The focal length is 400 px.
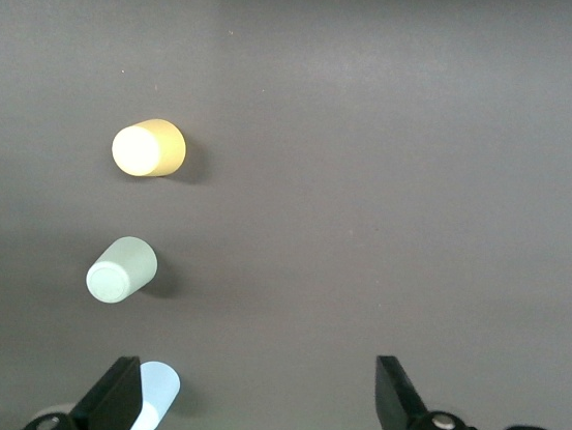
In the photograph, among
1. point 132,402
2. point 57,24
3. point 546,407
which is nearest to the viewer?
point 132,402

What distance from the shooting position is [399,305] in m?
0.60

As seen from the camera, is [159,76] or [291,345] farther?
[291,345]

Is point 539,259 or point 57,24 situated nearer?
point 57,24

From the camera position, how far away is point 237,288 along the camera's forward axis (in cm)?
58.8

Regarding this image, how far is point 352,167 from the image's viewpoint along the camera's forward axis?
55.2 centimetres

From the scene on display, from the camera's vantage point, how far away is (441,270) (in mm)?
587

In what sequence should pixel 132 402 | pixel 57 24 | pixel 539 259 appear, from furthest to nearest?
pixel 539 259 → pixel 57 24 → pixel 132 402

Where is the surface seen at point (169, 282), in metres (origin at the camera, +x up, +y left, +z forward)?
(-0.100, 0.173, 0.585)

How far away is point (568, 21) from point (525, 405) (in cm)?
56.5

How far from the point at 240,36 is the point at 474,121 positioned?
0.33m

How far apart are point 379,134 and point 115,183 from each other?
1.207 ft

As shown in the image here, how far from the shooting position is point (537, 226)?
57.4 centimetres

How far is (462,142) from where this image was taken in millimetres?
547

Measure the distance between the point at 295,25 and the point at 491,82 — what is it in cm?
26.6

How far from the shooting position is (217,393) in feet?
2.06

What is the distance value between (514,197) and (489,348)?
23.7 centimetres

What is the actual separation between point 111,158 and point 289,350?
383mm

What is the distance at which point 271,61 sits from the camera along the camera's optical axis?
52.1 centimetres

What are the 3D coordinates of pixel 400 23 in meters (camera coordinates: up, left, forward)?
(0.241, -0.145, 0.514)

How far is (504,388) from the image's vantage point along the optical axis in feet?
2.07

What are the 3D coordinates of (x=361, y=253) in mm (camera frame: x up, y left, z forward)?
(-56, -109, 579)

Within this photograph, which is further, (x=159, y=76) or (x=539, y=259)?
(x=539, y=259)
